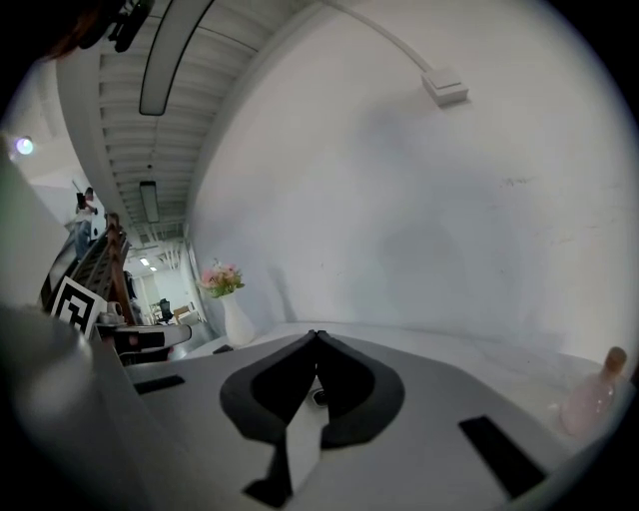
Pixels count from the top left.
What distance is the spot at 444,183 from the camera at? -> About 261 millimeters from the camera.
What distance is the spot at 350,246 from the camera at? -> About 436 millimeters from the camera.
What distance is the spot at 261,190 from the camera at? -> About 646 millimeters from the camera.
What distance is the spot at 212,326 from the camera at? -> About 2531 millimeters from the camera.
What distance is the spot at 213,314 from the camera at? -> About 2044 millimeters from the camera.
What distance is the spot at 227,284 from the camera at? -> About 475 millimeters from the camera.
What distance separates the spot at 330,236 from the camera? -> Its depth is about 472 millimeters.
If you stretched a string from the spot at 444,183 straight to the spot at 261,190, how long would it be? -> 690 millimeters
